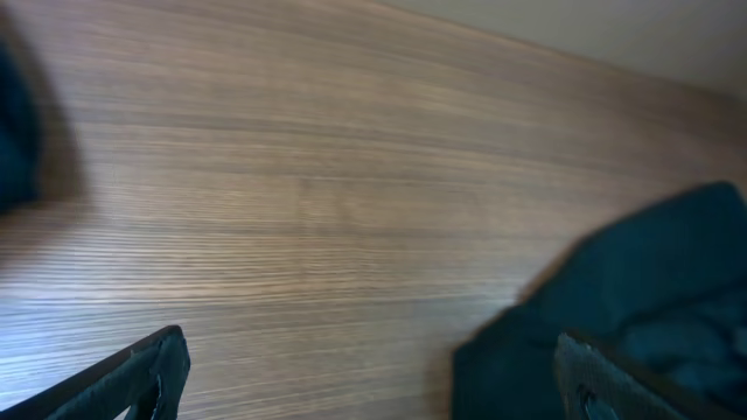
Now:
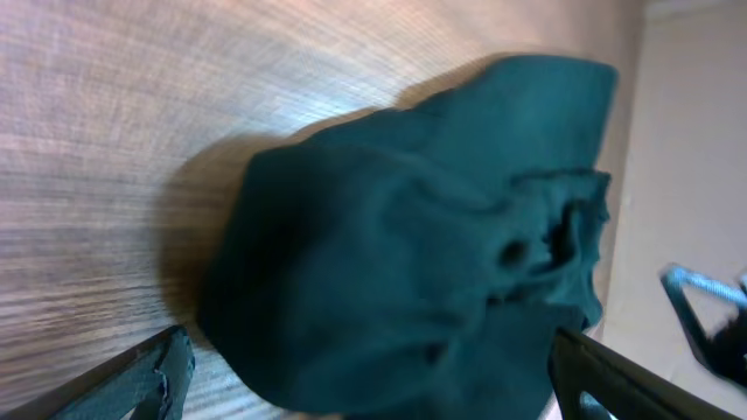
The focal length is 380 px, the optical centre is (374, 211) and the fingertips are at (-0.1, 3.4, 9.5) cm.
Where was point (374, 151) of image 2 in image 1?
[503, 332]
